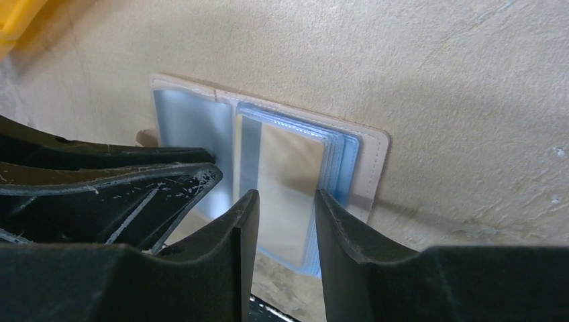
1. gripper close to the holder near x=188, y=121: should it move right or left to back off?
right
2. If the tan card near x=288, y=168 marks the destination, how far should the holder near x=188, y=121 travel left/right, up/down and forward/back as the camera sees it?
68 mm right / 32 mm down / 27 mm back
